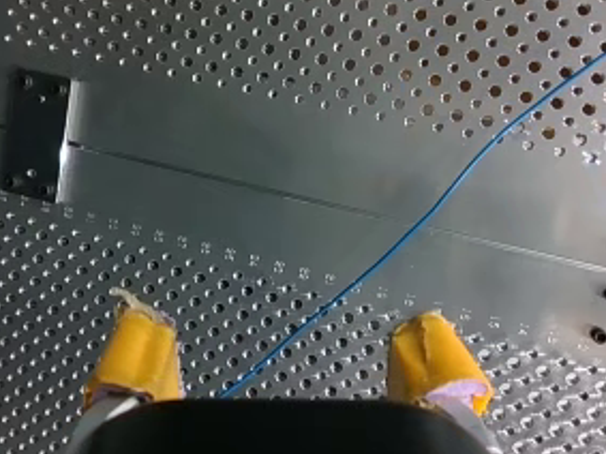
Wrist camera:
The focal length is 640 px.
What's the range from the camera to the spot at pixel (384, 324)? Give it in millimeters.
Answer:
roughly 477 millimeters
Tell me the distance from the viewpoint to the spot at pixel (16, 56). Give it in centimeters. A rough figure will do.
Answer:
roughly 50 centimeters
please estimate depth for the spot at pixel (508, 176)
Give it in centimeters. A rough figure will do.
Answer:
roughly 45 centimeters
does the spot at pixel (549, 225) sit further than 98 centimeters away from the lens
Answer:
no
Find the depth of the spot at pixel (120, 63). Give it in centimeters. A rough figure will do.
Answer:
roughly 49 centimeters
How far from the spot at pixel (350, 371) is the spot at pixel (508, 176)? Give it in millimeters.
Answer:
roughly 182 millimeters
